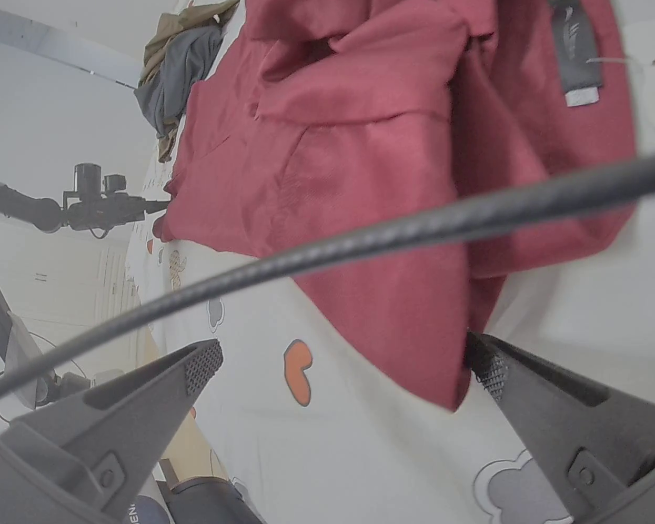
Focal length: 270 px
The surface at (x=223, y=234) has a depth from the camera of 23 cm.
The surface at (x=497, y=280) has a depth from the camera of 9 cm.
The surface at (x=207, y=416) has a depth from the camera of 28 cm.
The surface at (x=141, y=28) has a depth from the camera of 118 cm.
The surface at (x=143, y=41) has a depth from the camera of 133 cm.
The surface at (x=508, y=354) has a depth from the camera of 7 cm.
